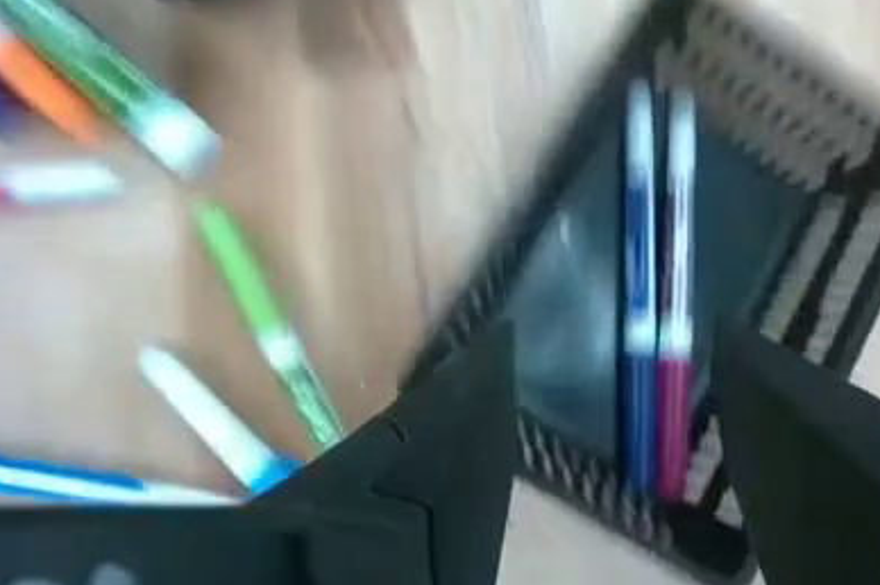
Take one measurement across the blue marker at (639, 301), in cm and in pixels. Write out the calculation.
Physical size ≈ 14.2 cm
Endpoints: (639, 80), (639, 488)
Size in the image = 488 - 80 = 408 px
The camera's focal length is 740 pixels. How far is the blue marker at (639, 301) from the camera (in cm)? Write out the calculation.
Depth = focal length * physical size / size in the image = 740 * 14.2 / 408 = 25.8 cm
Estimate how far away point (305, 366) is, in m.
0.235
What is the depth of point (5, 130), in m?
0.232
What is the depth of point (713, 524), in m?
0.222
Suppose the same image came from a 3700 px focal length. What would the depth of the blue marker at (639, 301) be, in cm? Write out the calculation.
Depth = focal length * physical size / size in the image = 3700 * 14.2 / 408 = 128.8 cm
